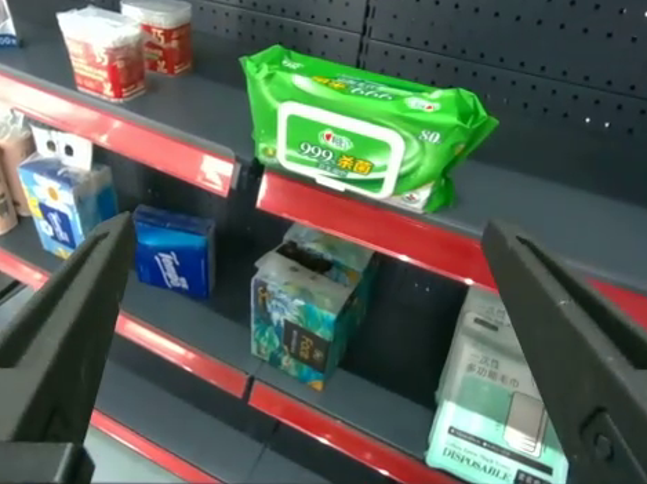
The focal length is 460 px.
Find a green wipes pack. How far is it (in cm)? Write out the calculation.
Pixel: (369, 127)
Edges: (250, 106), (467, 156)
Apparent size = sqrt((467 - 250)^2 + (156 - 106)^2) = 223 px
Actual size ≈ 19.3 cm
Distance from the camera = focal length * actual size / apparent size = 460 * 19.3 / 223 = 39.8 cm
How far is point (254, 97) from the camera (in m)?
0.408
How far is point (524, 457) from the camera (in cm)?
60.0
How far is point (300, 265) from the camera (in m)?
0.644
